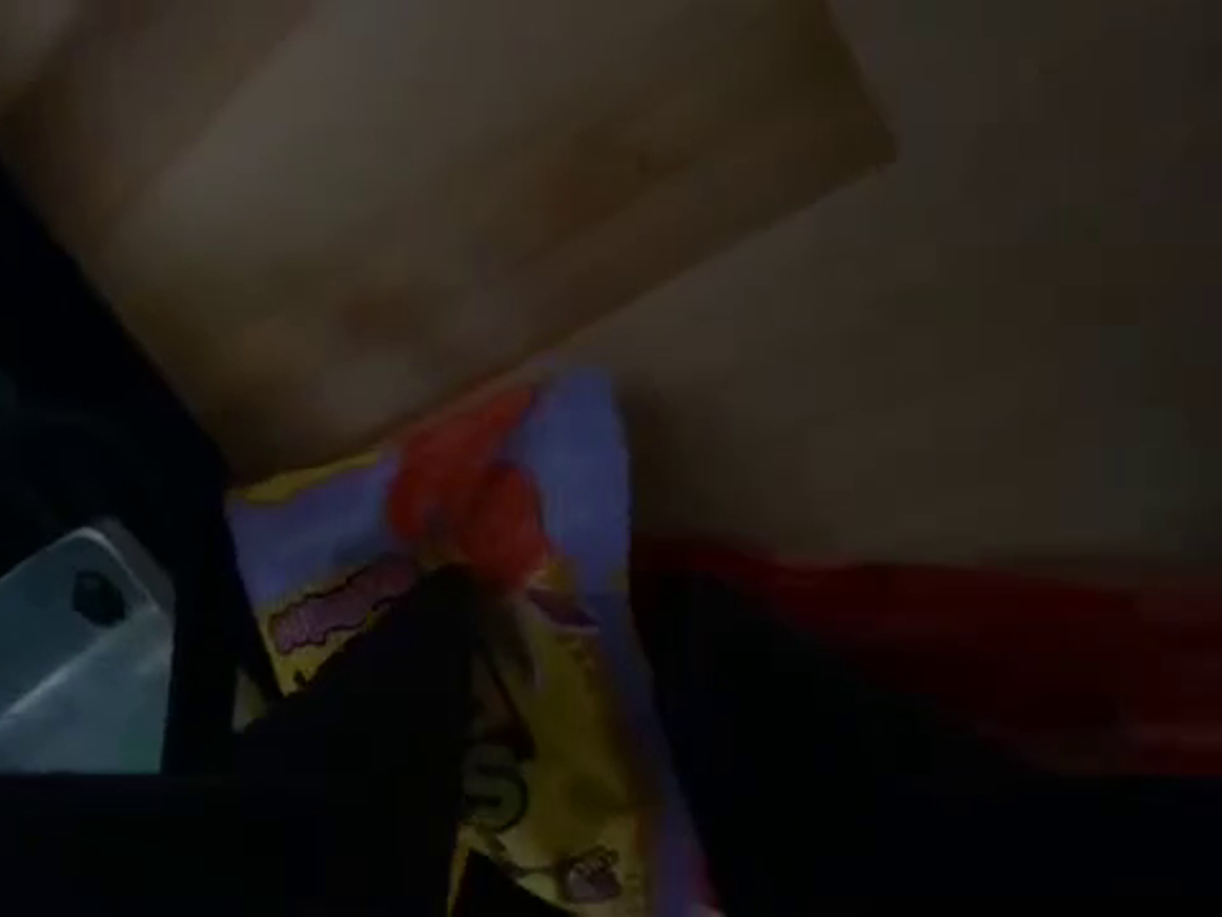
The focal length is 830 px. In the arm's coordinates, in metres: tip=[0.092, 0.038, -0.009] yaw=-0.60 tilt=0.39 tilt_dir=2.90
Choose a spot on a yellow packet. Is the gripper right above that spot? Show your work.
Yellow packet: pixel (528, 676)
Where the gripper would land: (570, 610)
Offset right in the picture ≈ -0.001 m
Offset up in the picture ≈ 0.001 m
Picture right, in the arm's axes = (cos(yaw), sin(yaw)) = (cos(-0.60), sin(-0.60)) = (0.825, -0.565)
Picture up, in the arm's axes = (-sin(yaw), cos(yaw)) = (0.565, 0.825)
Move = offset right × picture right + offset up × picture up = -0.001 × (0.825, -0.565) + 0.001 × (0.565, 0.825) = (0.000, 0.001) m
Goal = tip + move = (0.092, 0.038) + (0.000, 0.001) = (0.092, 0.039) m
Length of the move = √(0.000² + 0.001²) = 0.001 m
Lined up (within 0.02 m)? 0.001 < 0.02, so yes
